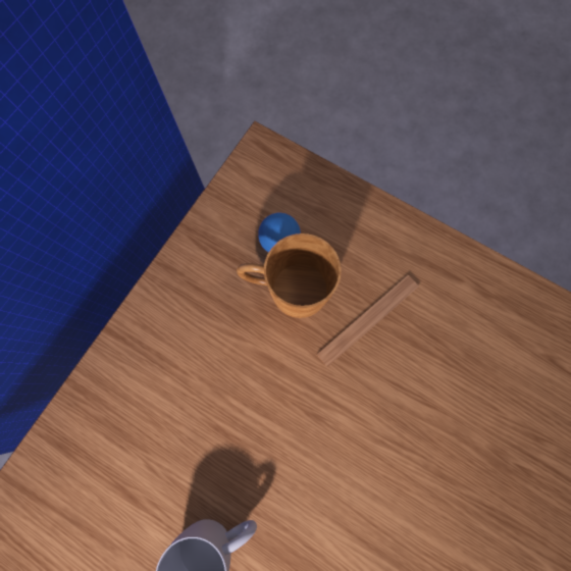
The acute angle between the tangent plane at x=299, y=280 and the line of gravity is 90°.
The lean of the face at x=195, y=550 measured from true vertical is 90°.
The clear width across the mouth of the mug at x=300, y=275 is 8 cm.
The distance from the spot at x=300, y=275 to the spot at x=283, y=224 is 8 cm.
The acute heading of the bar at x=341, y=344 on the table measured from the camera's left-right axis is 40°.
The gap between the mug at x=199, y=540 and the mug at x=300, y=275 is 24 cm.
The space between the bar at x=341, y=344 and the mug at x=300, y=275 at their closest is 4 cm.
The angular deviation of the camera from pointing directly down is 14°.
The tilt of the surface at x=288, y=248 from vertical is 3°.
